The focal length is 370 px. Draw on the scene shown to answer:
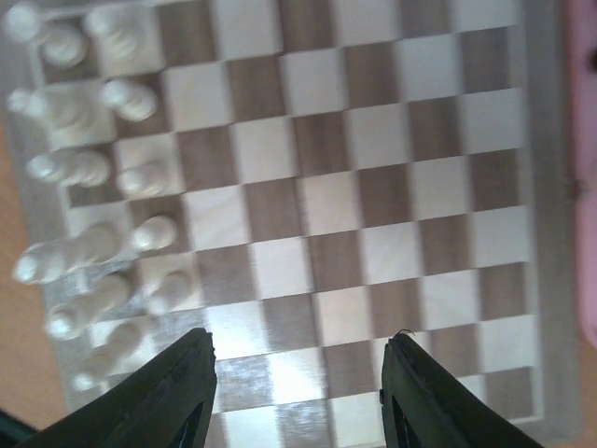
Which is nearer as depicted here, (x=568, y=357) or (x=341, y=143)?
(x=341, y=143)

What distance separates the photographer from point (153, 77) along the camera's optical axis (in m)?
0.179

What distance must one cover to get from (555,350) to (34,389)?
0.311 metres

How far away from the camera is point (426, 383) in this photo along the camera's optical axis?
0.215ft

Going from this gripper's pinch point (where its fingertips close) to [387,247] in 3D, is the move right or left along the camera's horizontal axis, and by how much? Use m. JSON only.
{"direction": "right", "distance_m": 0.046}

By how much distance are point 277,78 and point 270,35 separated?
21 millimetres

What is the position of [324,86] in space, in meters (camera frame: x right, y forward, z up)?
(0.013, 0.183, 0.069)

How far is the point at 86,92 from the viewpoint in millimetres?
179

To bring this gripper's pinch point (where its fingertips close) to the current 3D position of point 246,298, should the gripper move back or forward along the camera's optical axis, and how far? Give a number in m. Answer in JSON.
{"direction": "forward", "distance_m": 0.099}

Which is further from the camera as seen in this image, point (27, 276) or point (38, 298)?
point (38, 298)

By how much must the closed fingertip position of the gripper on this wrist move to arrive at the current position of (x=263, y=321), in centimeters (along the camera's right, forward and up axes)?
(-2.0, 10.0, -1.9)

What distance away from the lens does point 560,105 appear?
192 mm

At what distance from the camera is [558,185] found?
0.196 metres

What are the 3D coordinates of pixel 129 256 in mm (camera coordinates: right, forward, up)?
(-89, 190, -17)

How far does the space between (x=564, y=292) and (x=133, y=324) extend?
0.783 feet

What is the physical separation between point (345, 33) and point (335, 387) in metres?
0.186

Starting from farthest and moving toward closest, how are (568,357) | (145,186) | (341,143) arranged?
1. (568,357)
2. (341,143)
3. (145,186)

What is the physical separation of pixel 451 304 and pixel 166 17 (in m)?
0.208

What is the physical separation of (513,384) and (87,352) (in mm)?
239

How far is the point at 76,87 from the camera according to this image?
7.04 inches

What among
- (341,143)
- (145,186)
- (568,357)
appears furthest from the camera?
(568,357)

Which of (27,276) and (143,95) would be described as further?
(143,95)

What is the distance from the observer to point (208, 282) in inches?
7.58

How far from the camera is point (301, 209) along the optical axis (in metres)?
0.189

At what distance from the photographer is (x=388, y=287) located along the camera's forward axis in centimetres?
19.7

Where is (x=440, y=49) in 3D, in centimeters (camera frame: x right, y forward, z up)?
(7.2, 18.3, 8.8)

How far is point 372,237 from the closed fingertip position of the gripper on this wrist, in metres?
0.108
